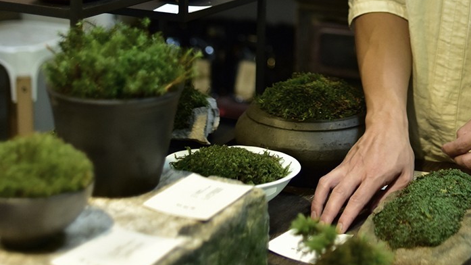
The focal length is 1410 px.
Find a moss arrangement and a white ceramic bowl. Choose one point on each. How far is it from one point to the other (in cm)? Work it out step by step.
Moss arrangement: at (117, 61), depth ≈ 130.8 cm
White ceramic bowl: at (259, 151), depth ≈ 155.3 cm
Gap across the image ≈ 17.0 cm
Depth gap = 155.3 - 130.8 = 24.5 cm
Distance = √(gap across the image² + depth gap²) = √(17.0² + 24.5²) = 29.8 cm
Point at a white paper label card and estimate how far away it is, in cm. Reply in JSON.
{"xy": [114, 256], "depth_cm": 120.0}
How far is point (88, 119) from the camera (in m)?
1.291
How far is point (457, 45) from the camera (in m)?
1.716
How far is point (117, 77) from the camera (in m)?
1.304
